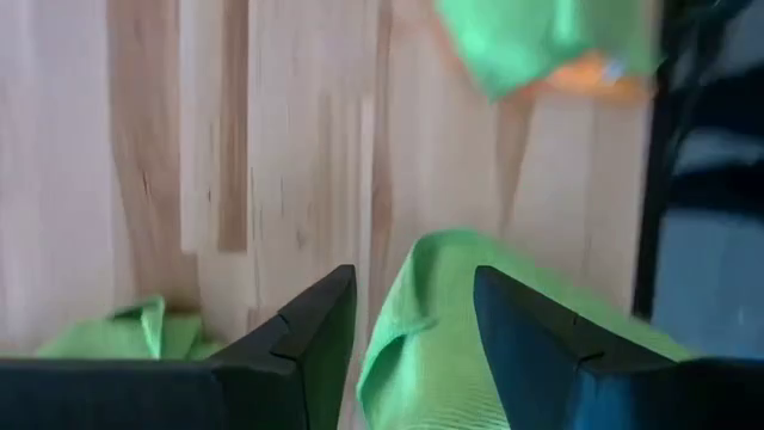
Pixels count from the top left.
Would turning the camera right swing it away from or toward the green towel at (145,333)?

away from

Suppose a toy car drives from the green towel at (145,333) straight to the photo's right side. Does it have to cross the middle of the photo?

yes

